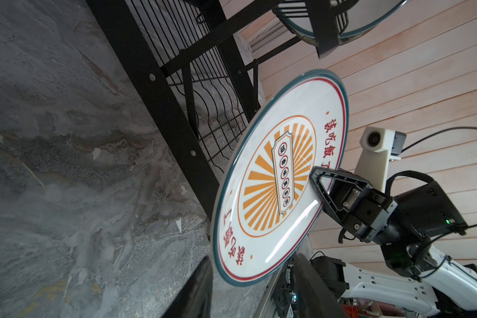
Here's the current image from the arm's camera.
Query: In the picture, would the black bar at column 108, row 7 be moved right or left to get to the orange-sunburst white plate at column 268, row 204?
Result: Right.
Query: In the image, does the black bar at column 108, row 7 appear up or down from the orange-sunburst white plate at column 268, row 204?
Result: Up.
